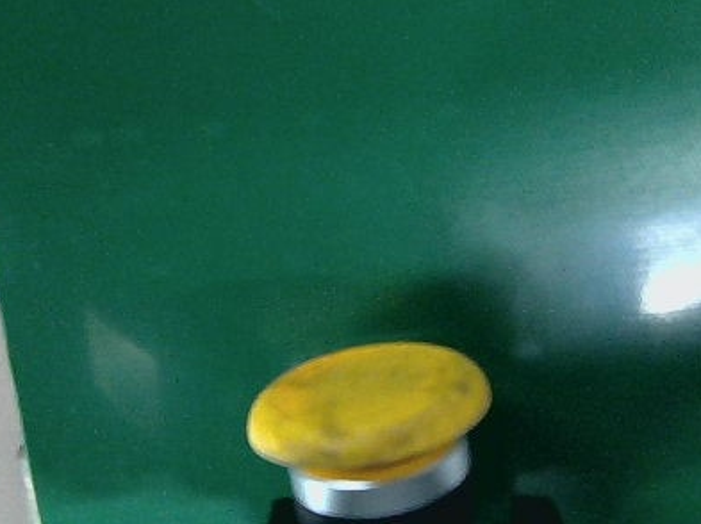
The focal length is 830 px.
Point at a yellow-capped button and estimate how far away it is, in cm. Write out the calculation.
Location: (373, 410)
Edge pixels: (250, 411), (484, 411)
Size in the image = 484 - 250 = 234 px
Actual size ≈ 3.9 cm
Depth = focal length × actual size / size in the image = 830 × 3.9 / 234 = 13.8 cm
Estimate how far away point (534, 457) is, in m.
0.16
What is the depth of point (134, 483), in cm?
15.9
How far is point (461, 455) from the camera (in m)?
0.14
